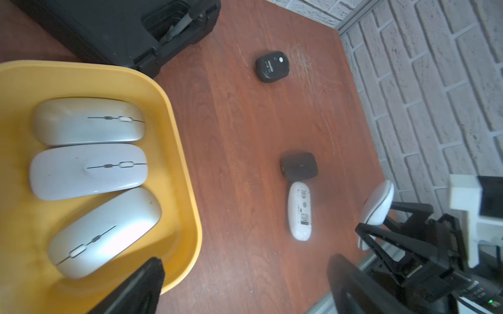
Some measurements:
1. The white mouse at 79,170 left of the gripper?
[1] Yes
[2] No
1
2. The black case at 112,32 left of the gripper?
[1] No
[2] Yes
2
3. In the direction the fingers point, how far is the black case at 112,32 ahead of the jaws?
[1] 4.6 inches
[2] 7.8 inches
2
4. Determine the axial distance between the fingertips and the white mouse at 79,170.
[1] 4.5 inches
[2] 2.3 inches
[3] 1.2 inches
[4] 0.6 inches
1
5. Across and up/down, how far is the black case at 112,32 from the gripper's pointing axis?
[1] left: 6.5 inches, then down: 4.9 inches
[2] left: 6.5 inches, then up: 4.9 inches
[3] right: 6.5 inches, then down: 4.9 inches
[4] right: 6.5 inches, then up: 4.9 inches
2
